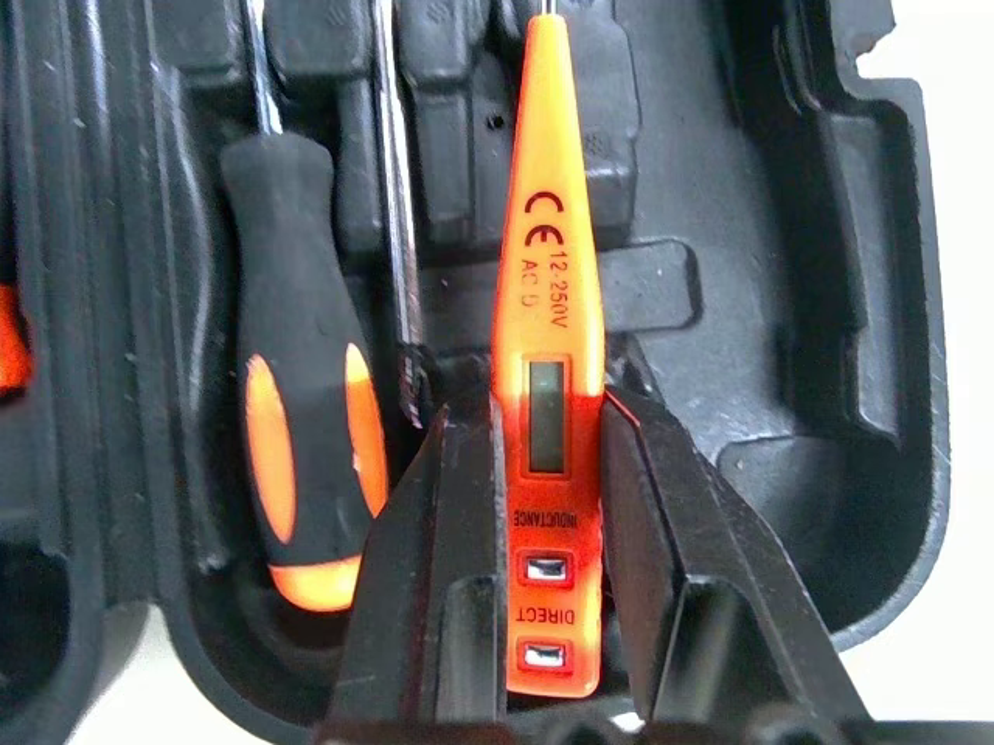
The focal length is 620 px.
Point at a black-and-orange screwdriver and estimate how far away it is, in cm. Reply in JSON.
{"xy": [303, 466], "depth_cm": 10.0}
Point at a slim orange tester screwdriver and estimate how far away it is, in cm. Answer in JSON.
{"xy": [545, 309], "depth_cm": 9.4}
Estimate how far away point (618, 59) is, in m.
0.11
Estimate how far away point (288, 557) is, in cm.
10.0
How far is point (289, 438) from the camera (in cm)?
10.0
